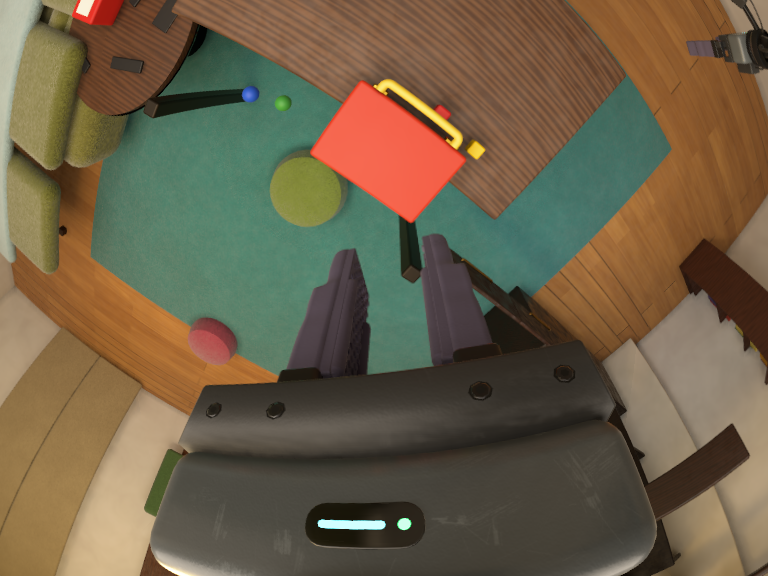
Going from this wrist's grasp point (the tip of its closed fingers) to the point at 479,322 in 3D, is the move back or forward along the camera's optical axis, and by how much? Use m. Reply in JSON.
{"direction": "back", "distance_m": 0.065}

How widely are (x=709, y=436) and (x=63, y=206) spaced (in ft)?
15.806

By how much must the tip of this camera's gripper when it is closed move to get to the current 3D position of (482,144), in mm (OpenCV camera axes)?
(219, -317, 512)

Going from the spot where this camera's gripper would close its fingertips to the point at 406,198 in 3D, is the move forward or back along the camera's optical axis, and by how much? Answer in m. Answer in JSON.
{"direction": "forward", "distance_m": 0.500}

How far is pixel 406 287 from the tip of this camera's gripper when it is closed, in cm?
167.4

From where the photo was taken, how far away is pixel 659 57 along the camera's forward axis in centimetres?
97.1

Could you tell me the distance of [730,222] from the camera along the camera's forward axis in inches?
56.37

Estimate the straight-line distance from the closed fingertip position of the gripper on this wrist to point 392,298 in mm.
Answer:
1717

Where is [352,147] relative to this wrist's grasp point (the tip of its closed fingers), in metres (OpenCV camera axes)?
(-0.067, -0.266, 0.442)

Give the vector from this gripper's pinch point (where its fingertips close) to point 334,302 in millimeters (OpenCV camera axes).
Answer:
(-22, 15, -40)

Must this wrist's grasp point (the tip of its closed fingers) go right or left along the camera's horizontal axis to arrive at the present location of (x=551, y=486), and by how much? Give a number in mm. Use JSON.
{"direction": "right", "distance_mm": 21}

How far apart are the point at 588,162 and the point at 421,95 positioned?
1254 millimetres

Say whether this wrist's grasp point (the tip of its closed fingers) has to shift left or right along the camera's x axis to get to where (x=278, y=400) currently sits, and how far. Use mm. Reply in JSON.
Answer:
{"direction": "left", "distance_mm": 28}

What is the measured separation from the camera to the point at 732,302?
1.187 m

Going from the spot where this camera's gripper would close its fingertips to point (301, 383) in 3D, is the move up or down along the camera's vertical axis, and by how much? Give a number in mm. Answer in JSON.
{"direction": "down", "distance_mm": 32}

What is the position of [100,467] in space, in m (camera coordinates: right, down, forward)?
(-2.566, 1.625, 1.804)

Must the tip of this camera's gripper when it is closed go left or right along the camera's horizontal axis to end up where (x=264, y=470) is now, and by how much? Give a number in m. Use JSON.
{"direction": "left", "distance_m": 0.027}

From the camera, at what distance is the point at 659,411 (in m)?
1.542

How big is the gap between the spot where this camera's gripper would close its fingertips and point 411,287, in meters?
1.675

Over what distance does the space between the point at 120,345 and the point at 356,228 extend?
2551 millimetres
